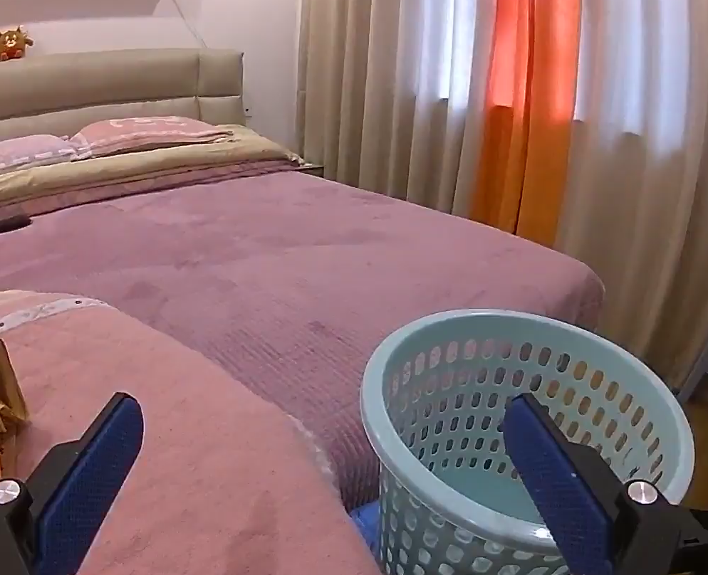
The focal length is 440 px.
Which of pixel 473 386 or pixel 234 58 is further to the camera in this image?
pixel 234 58

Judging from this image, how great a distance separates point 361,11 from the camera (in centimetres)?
202.2

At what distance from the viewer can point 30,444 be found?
18.6 centimetres

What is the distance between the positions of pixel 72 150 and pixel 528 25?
1.919 meters

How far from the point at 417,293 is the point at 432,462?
0.429m

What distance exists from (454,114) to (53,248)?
1.679 meters

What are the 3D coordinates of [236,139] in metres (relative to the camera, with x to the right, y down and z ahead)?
(-0.538, -0.682, 1.899)

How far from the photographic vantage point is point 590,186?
1.522m

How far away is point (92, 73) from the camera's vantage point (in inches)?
66.69

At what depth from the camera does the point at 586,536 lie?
0.222 feet

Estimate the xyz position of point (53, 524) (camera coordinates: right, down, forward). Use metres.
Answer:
(-0.054, 0.044, 0.058)

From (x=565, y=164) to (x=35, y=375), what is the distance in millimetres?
1837

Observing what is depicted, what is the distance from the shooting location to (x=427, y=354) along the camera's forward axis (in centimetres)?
40.5

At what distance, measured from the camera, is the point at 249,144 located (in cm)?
188.2

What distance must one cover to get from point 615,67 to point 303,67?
6.148 ft

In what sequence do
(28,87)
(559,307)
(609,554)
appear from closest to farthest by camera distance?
(609,554)
(559,307)
(28,87)

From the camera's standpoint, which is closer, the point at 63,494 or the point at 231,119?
the point at 63,494

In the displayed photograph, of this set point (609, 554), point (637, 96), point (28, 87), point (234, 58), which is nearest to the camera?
point (609, 554)

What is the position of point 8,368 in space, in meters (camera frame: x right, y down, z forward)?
(-0.197, 0.048, 0.192)

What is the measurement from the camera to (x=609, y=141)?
142.1 centimetres

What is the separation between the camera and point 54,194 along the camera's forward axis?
1.333 m

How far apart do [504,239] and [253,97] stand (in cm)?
204.8

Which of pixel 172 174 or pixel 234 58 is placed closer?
pixel 172 174
